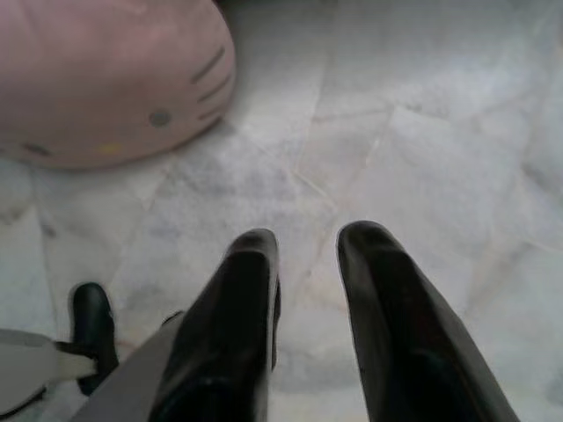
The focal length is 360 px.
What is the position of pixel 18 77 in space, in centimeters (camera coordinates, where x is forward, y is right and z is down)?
(40.9, -29.9, -14.8)

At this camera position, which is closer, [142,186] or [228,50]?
[228,50]

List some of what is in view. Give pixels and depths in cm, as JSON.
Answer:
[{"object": "pillow", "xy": [105, 79], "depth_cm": 43.1}]

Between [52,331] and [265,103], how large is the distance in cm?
56.3

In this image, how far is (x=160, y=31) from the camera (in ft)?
1.37

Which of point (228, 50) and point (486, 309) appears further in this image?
point (486, 309)

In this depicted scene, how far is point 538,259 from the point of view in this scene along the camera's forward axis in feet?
2.02

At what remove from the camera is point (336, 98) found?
651 mm

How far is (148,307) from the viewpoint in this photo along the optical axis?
0.63 m

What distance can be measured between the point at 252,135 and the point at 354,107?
0.20 m

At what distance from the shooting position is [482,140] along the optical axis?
0.64 meters

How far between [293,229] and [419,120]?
0.30 m

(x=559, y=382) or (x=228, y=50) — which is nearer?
(x=228, y=50)

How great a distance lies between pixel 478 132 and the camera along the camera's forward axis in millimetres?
638

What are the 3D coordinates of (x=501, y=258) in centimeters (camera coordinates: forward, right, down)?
(61.9, 39.0, 9.3)

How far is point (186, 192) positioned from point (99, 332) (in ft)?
0.91

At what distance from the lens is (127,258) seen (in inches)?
25.17

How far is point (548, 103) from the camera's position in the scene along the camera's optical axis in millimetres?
638
